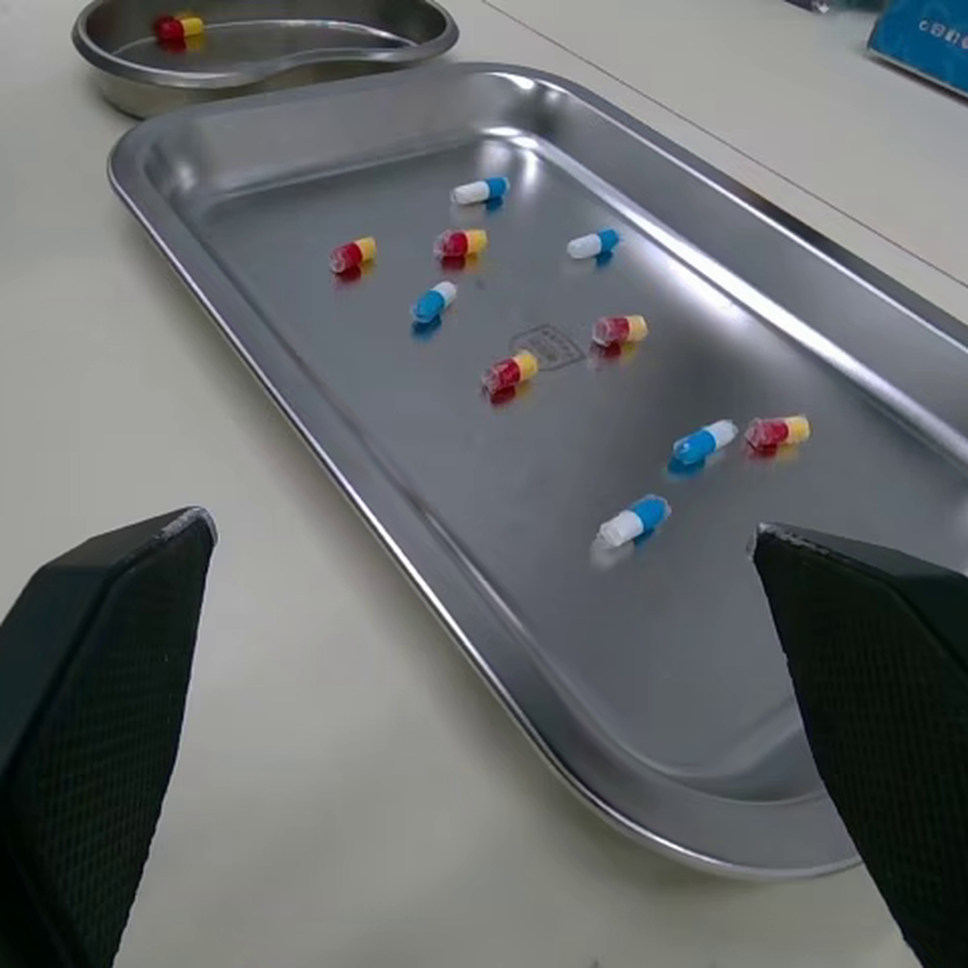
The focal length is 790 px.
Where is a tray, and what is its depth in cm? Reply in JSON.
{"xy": [261, 45], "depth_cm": 38.9}
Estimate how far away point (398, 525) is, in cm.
17.2
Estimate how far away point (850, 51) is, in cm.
48.2
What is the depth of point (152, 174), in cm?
27.5
